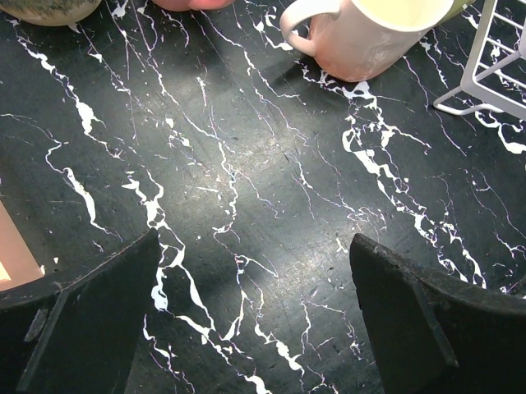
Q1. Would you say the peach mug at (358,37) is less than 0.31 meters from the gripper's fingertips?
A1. Yep

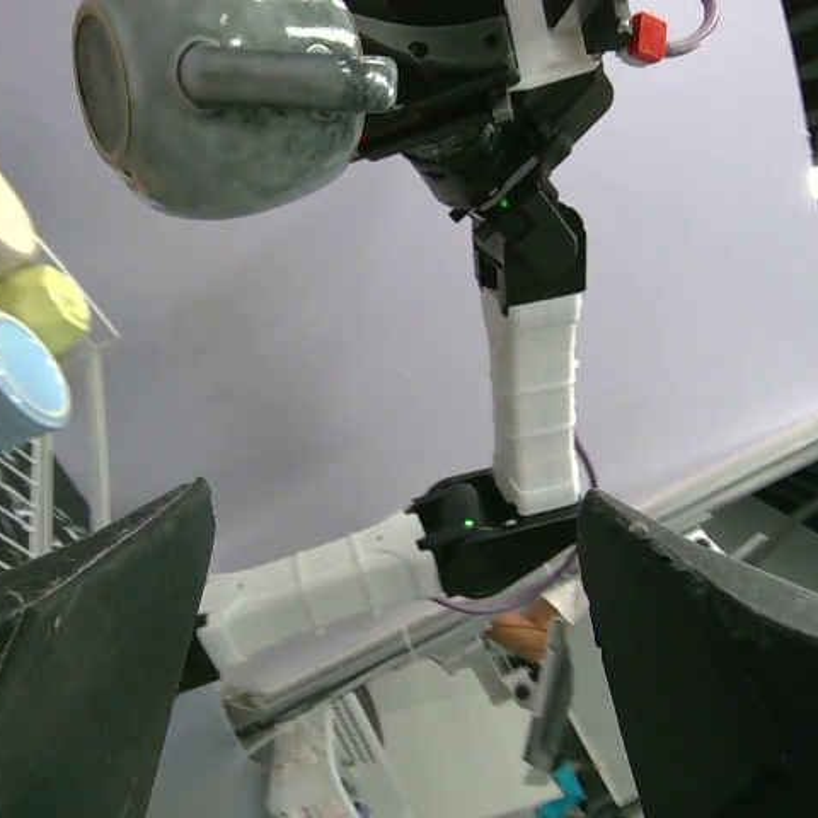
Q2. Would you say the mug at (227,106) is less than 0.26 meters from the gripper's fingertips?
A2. Yep

